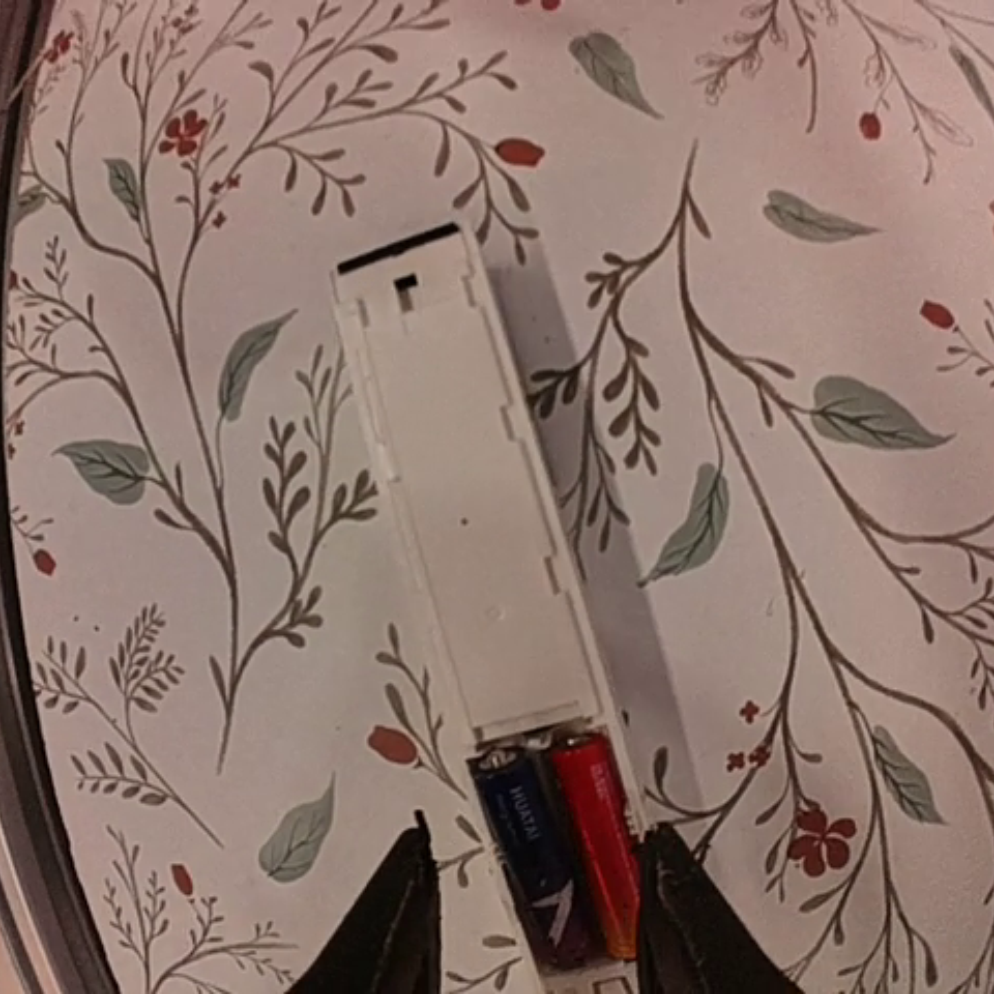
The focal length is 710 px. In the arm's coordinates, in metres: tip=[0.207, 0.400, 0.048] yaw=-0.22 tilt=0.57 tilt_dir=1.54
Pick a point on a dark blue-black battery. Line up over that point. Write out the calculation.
Dark blue-black battery: at (531, 837)
Spot straight below the gripper: (546, 820)
Gap right in the picture ≈ -0.002 m
Gap up in the picture ≈ -0.003 m
Picture right, in the arm's axes = (cos(yaw), sin(yaw)) = (cos(-0.22), sin(-0.22)) = (0.976, -0.218)
Picture up, in the arm's axes = (-sin(yaw), cos(yaw)) = (0.218, 0.976)
Move = gap right × picture right + gap up × picture up = -0.002 × (0.976, -0.218) + (-0.003) × (0.218, 0.976) = (-0.003, -0.002) m
Goal = tip + move = (0.207, 0.400) + (-0.003, -0.002) = (0.204, 0.398) m
Length of the move = √((-0.003)² + (-0.002)²) = 0.004 m
Already lined up (within 0.02 m)? 0.004 < 0.02, so yes
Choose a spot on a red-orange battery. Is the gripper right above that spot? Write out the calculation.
Red-orange battery: at (580, 761)
Spot straight below the gripper: (546, 820)
Gap right in the picture ≈ 0.006 m
Gap up in the picture ≈ 0.010 m
Picture right, in the arm's axes = (cos(yaw), sin(yaw)) = (cos(-0.22), sin(-0.22)) = (0.976, -0.218)
Picture up, in the arm's axes = (-sin(yaw), cos(yaw)) = (0.218, 0.976)
Move = gap right × picture right + gap up × picture up = 0.006 × (0.976, -0.218) + 0.010 × (0.218, 0.976) = (0.008, 0.008) m
Goal = tip + move = (0.207, 0.400) + (0.008, 0.008) = (0.215, 0.408) m
Length of the move = √(0.008² + 0.008²) = 0.011 m
Lined up (within 0.02 m)? 0.011 < 0.02, so yes
